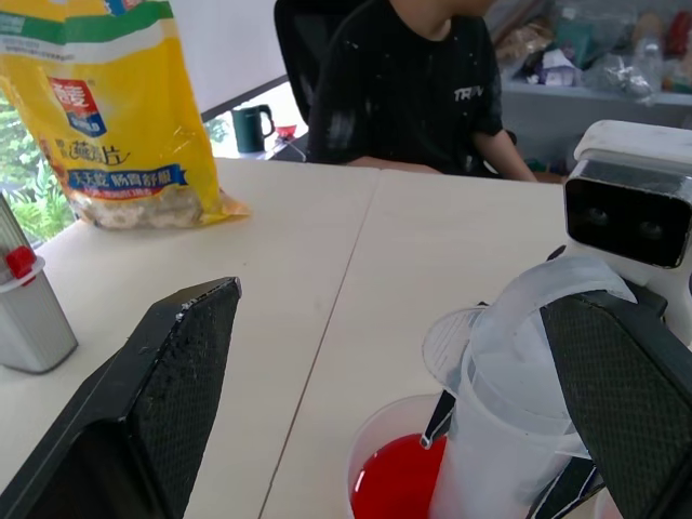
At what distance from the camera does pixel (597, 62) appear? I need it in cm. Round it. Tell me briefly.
139 centimetres.
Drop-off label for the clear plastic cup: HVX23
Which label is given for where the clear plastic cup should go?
HVX23
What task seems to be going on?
A gripper seems to be handling a clear plastic cup or jug near a container of red liquid.
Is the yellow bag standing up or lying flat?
The yellow bag is standing upright on the table.
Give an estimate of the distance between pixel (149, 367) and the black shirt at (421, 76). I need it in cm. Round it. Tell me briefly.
~91 centimetres
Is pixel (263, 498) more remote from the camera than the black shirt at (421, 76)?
nope
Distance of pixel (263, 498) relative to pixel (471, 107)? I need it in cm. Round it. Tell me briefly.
I get 91 centimetres.
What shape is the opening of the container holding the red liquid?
It looks round.
